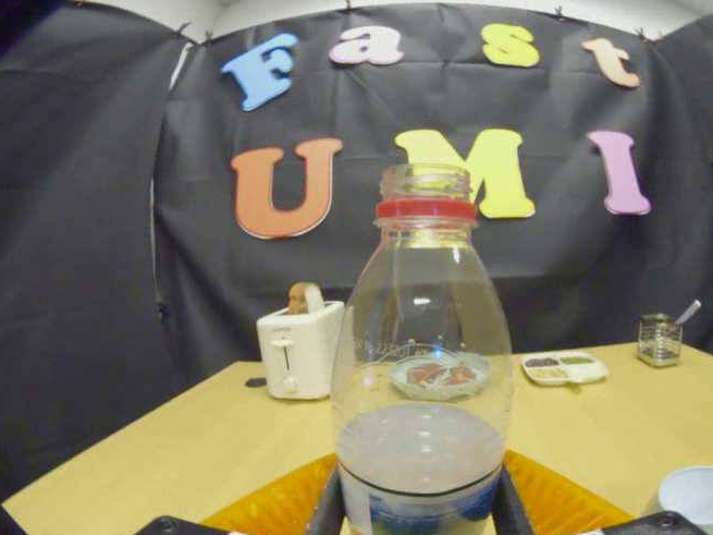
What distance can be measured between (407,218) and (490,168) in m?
0.905

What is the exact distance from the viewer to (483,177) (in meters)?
0.883

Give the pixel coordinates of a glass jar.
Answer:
[659,339]

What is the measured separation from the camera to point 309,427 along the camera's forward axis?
46.4 centimetres

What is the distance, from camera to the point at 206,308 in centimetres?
95.1

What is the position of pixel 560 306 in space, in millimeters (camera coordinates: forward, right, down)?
(805, 519, 103)

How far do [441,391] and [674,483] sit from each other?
0.782 feet

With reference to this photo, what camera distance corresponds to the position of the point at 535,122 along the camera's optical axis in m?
0.898

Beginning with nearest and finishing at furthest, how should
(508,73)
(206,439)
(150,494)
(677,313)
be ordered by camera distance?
(150,494), (206,439), (677,313), (508,73)

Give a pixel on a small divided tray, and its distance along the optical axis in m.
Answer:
(565,367), 0.555 m

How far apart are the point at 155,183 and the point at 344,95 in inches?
25.31

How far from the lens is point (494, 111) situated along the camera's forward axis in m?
0.921

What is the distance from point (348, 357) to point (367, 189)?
0.860 metres

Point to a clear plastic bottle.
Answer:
(421, 349)

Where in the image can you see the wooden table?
[166,458]

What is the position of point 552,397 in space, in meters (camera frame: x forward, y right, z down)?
(0.460, 0.303, 0.226)

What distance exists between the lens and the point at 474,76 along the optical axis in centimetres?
94.8

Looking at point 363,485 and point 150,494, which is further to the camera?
point 150,494

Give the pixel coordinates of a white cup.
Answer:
[704, 499]

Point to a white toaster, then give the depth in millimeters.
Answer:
[298,352], 576 millimeters

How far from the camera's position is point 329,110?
98.1 cm

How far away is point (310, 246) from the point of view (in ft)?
2.985

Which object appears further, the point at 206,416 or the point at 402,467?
the point at 206,416
